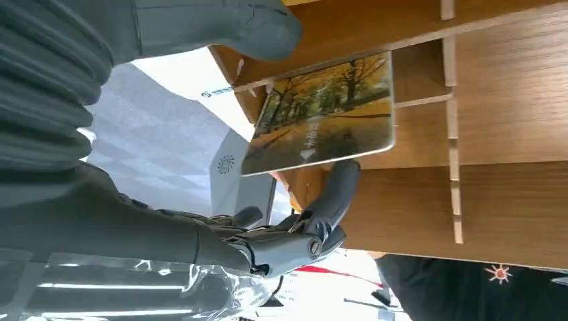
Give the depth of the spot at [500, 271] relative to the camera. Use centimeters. I'd say 63.9cm.
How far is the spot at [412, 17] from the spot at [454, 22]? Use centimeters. About 1.5cm.
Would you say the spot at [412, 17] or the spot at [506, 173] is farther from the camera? The spot at [506, 173] is the farther one.
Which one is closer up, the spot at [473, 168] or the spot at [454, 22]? The spot at [454, 22] is closer to the camera.
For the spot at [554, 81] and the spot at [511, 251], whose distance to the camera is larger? My answer is the spot at [511, 251].
